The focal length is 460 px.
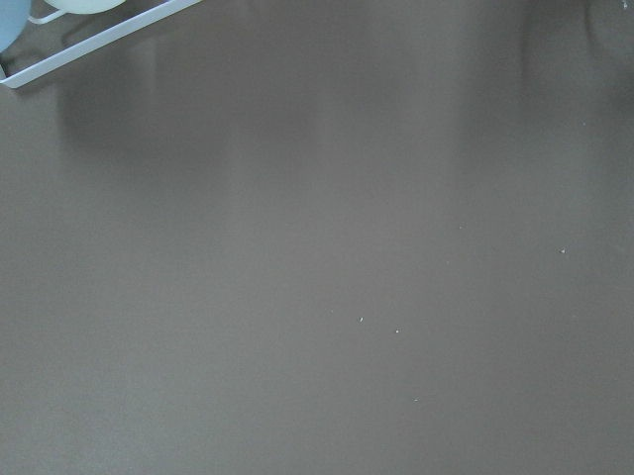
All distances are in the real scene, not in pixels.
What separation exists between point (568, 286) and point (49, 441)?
15.45 inches

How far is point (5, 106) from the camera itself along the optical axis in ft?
1.063

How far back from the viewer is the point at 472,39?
321 mm

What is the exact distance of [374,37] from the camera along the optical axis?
32.1cm

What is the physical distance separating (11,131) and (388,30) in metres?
0.275

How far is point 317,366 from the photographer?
1.090 feet

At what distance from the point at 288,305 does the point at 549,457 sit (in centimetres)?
22.0

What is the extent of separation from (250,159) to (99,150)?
0.107 metres

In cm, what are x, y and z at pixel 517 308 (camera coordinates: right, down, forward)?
(14.3, 4.9, 33.0)

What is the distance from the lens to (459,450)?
335mm

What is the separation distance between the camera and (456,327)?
1.084ft

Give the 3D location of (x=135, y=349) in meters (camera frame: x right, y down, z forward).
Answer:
(-0.131, 0.079, 0.332)

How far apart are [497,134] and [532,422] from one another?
0.209 m

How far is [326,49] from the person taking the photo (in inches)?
12.66

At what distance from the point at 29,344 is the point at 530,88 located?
40.1 centimetres

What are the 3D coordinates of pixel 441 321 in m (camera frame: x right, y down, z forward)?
(0.089, 0.058, 0.330)

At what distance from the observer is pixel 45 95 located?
0.324 m

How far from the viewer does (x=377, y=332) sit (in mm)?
331
